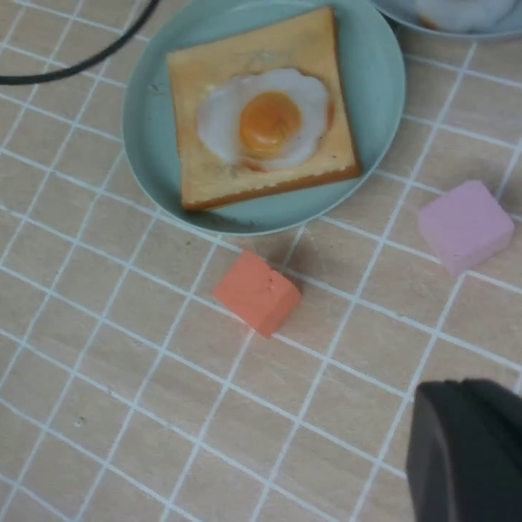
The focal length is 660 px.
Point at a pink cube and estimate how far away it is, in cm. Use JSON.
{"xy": [463, 222], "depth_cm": 34.9}
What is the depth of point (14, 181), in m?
0.49
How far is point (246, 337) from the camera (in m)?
0.41
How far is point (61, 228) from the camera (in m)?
0.47
